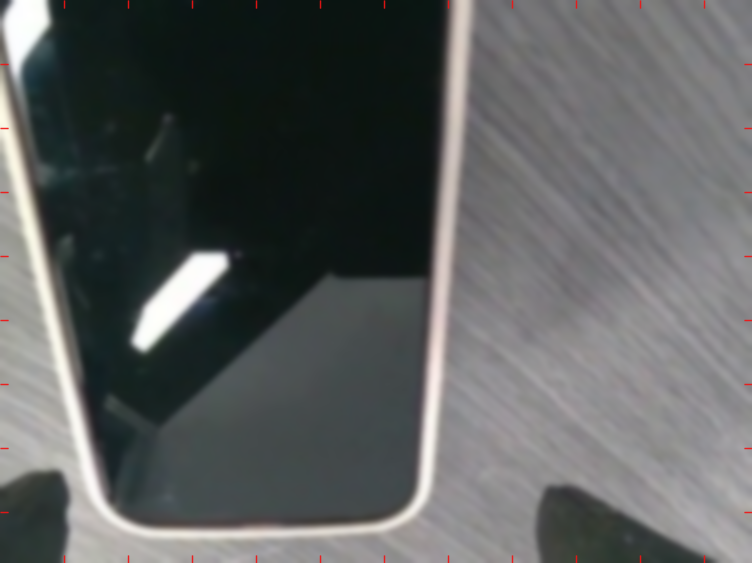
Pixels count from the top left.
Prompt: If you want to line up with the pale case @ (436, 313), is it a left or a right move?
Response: Right

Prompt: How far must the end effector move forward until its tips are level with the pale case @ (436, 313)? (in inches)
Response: ~1.3 inches

